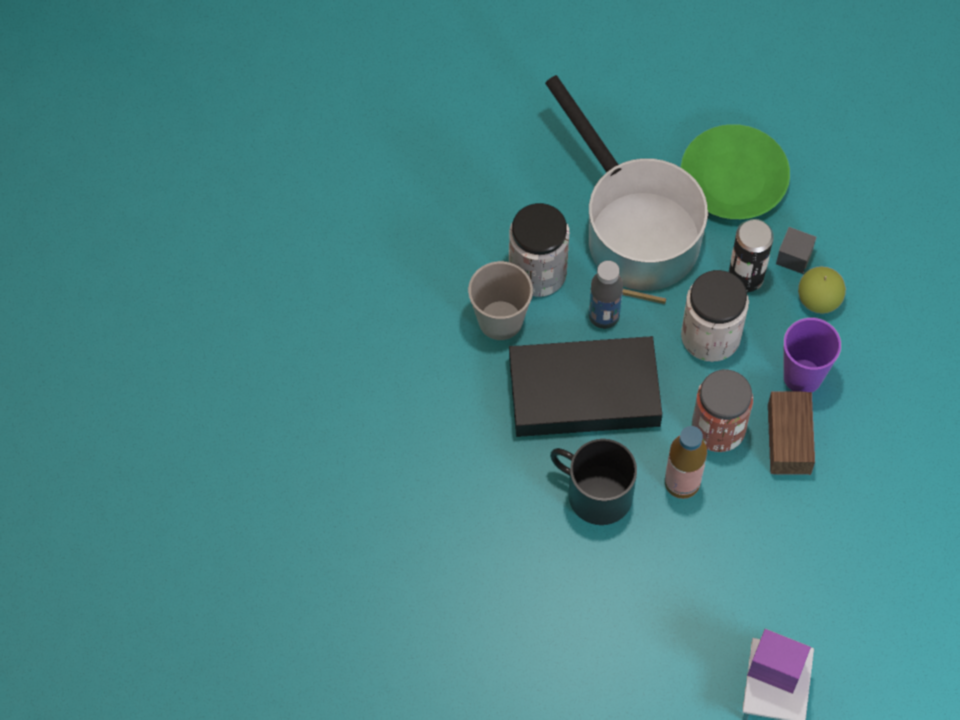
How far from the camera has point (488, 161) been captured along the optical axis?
330.8 cm

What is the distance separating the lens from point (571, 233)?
3254 millimetres

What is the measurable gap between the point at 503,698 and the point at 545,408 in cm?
41.5

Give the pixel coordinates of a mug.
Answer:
(599, 480)

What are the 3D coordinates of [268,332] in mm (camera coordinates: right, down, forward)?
(-307, -40, 3188)

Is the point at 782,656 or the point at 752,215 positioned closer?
the point at 782,656

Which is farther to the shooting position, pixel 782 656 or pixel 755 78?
pixel 755 78

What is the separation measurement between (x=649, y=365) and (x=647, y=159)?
1.021ft

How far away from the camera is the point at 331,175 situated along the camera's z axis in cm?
330.0

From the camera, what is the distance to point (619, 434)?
311.5 centimetres

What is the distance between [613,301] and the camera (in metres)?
3.111

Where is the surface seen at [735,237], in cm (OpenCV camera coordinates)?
(36.2, -17.4, 311.2)

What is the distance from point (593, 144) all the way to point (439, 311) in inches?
13.05

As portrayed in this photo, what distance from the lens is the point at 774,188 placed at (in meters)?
3.268

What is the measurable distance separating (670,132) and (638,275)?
0.918ft

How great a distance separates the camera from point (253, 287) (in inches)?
126.77

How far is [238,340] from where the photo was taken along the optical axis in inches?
125.33

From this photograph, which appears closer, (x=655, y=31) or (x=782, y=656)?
(x=782, y=656)
